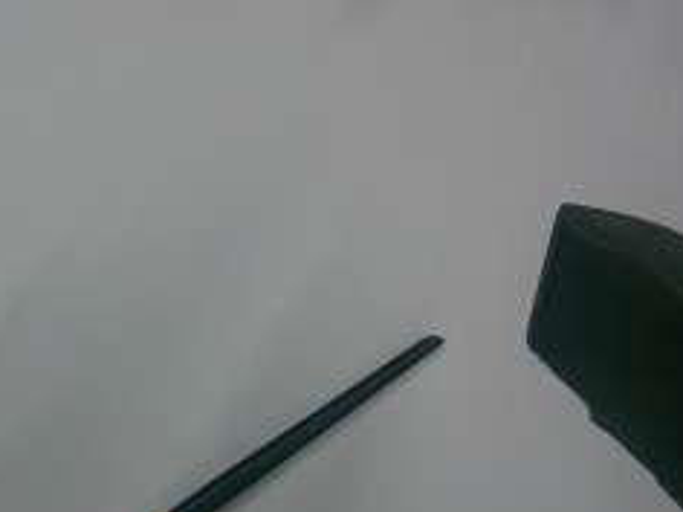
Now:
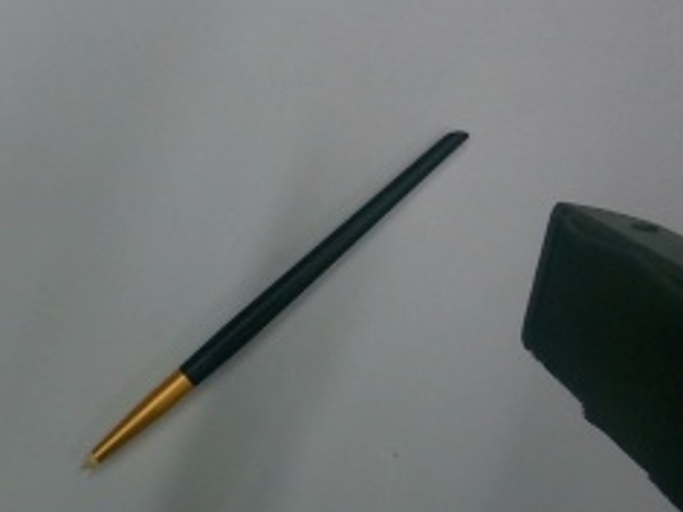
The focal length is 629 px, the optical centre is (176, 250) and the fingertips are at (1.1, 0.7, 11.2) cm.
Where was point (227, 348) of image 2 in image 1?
[215, 500]
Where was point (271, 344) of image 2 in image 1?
[256, 505]
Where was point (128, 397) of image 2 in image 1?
out of view
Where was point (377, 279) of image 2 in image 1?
[360, 457]
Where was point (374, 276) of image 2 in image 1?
[359, 453]
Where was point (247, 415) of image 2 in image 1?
out of view
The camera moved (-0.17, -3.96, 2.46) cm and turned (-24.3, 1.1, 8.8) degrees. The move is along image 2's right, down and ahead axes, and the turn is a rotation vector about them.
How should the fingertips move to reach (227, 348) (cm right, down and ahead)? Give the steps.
Same point in image 1: (215, 500)
Lens distortion: small
Corrected for the turn = (215, 500) rotated by (24.3, -1.1, -8.8) degrees = (216, 215)
Parallax in y = 215 − 348 = -133 px
Pixels from centre = 215 − 250 = -35 px
Depth = (focal length × move down − pixels from centre × move ahead) ÷ parallax = (629 × (-3.96) − (-35) × 2.46) ÷ (-133) = (-2490.84 − (-86.1)) ÷ (-133) = -2404.74 ÷ (-133) = 18.1 cm
Right of the camera = (x − centre x) × depth ÷ focal length = (227 − 176) × 18.1 ÷ 629 = 1.5 cm
Down from the camera = (y − centre y) × depth ÷ focal length = (348 − 250) × 18.1 ÷ 629 = 2.8 cm
From the fingertips = (right, down, depth) − fingertips = (1.5, 2.8, 18.1) − (1.1, 0.7, 11.2) = (0.4, 2.1, 6.9) cm
Would the fingertips close on that exact spot? no
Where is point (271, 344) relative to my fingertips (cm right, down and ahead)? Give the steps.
Same point in image 1: (256, 505)
Lens distortion: small
Corrected for the turn = (256, 505) rotated by (24.3, -1.1, -8.8) degrees = (254, 213)
Parallax in y = 213 − 344 = -131 px
Pixels from centre = 213 − 250 = -37 px
Depth = (focal length × move down − pixels from centre × move ahead) ÷ parallax = (629 × (-3.96) − (-37) × 2.46) ÷ (-131) = (-2490.84 − (-91.02)) ÷ (-131) = -2399.82 ÷ (-131) = 18.3 cm
Right of the camera = (x − centre x) × depth ÷ focal length = (271 − 176) × 18.3 ÷ 629 = 2.8 cm
Down from the camera = (y − centre y) × depth ÷ focal length = (344 − 250) × 18.3 ÷ 629 = 2.7 cm
From the fingertips = (right, down, depth) − fingertips = (2.8, 2.7, 18.3) − (1.1, 0.7, 11.2) = (1.7, 2.0, 7.1) cm
Would the fingertips close on that exact spot? no
